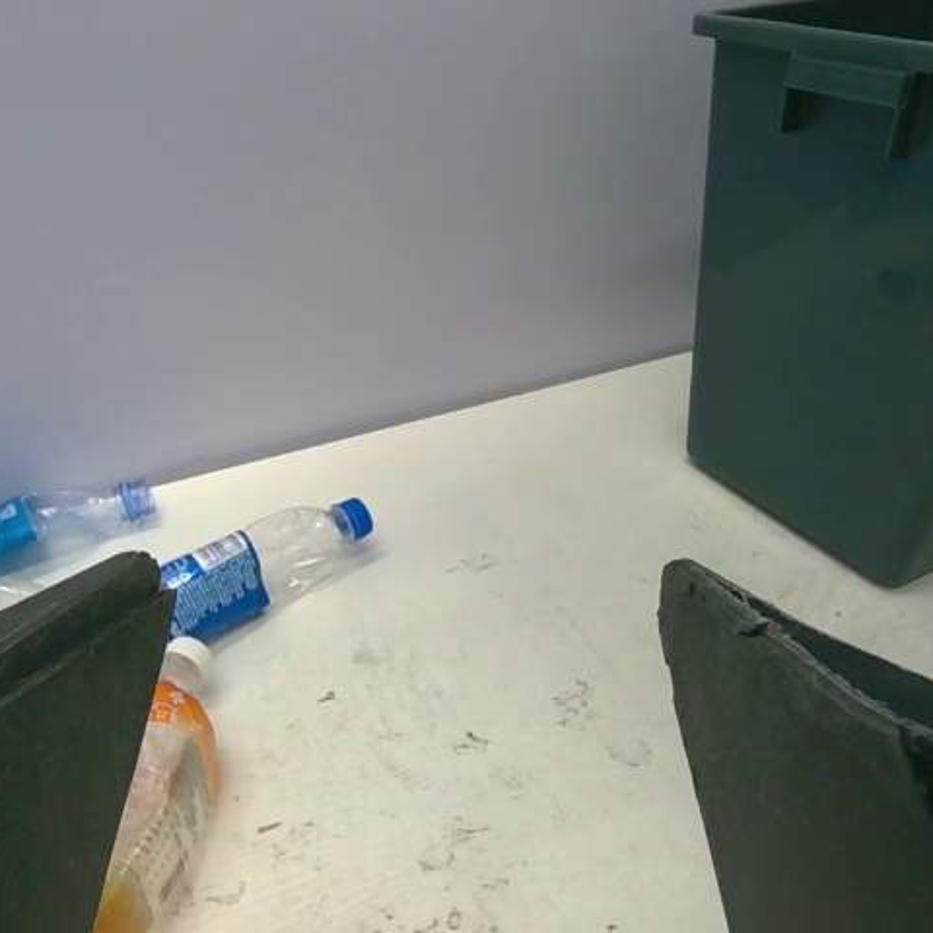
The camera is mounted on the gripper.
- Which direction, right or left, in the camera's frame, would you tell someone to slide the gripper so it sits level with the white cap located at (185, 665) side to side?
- Left
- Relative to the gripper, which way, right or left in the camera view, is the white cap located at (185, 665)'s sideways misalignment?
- Left
